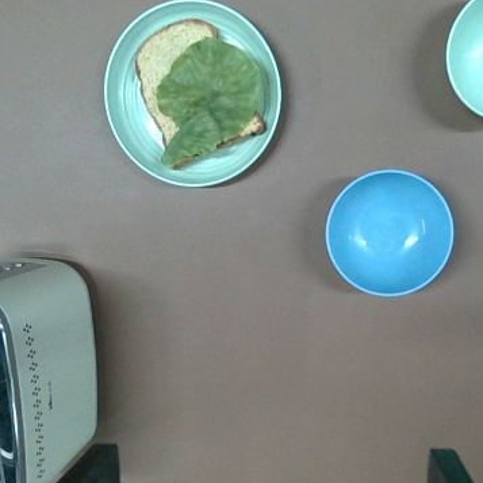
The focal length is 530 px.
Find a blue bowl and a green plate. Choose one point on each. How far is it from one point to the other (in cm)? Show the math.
Blue bowl: pixel (388, 232), depth ≈ 60.2 cm
Green plate: pixel (138, 137), depth ≈ 59.8 cm
Difference in the image plane ≈ 30.6 cm
Depth difference = 60.2 − 59.8 = 0.4 cm
Total distance = √(difference in the image plane² + depth difference²) = √(30.6² + 0.4²) = 30.6 cm
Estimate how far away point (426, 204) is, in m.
0.571
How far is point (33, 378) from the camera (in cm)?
52.1
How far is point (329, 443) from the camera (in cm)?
66.9
